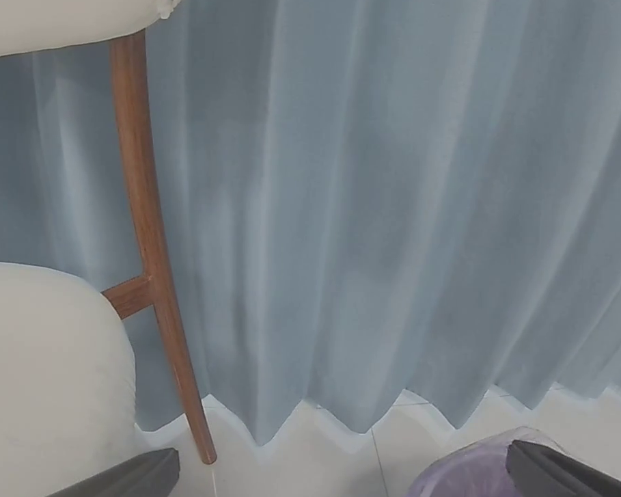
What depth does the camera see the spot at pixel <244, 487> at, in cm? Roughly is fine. I'd say 51 centimetres.
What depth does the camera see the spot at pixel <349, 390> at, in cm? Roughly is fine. I'd say 52 centimetres.
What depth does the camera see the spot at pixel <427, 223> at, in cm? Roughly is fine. I'd say 37 centimetres.
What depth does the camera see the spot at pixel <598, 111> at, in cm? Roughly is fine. I'd say 32 centimetres.
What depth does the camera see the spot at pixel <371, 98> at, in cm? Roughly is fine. I'd say 36 centimetres.
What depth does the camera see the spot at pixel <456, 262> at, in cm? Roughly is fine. I'd say 51 centimetres.
